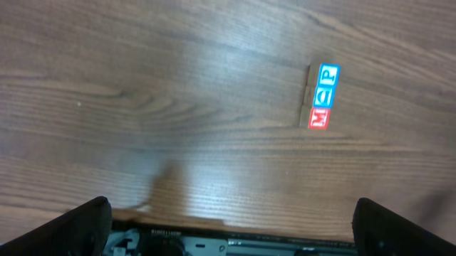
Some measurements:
forward distance from fingertips along the gripper's pointing direction to the red-lettered block at (318, 118) ... 24 centimetres
L/R offset from the gripper to the red-lettered block at (318, 118) ... Right 13 centimetres
